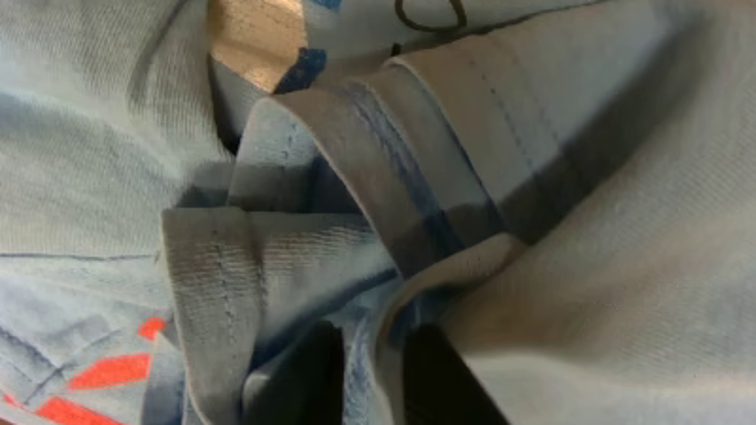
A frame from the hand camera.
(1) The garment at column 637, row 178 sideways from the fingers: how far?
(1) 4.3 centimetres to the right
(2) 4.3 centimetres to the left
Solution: 1
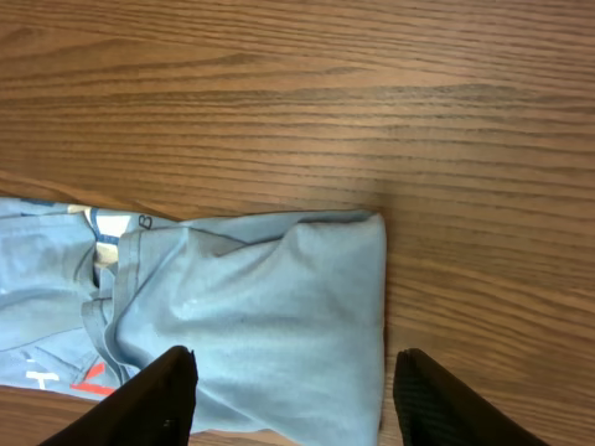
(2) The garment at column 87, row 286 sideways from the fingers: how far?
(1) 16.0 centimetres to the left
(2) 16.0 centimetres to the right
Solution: 1
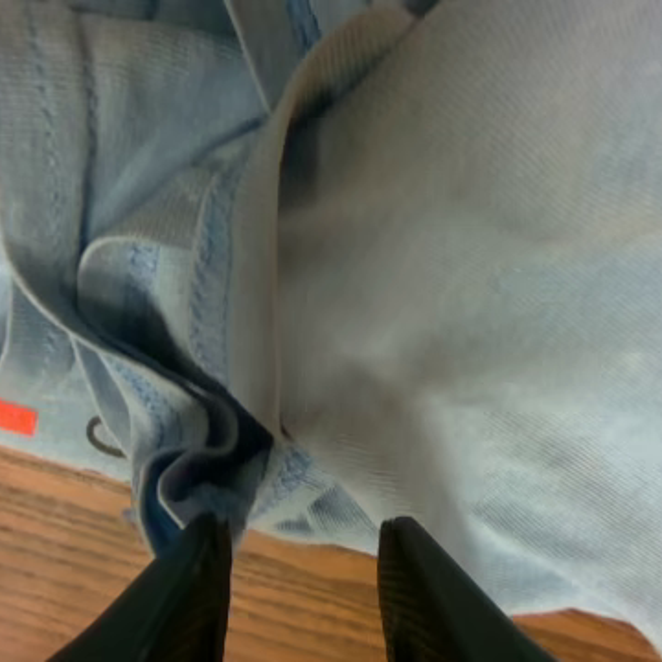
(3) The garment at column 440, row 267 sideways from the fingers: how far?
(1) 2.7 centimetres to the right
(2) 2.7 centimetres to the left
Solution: 1
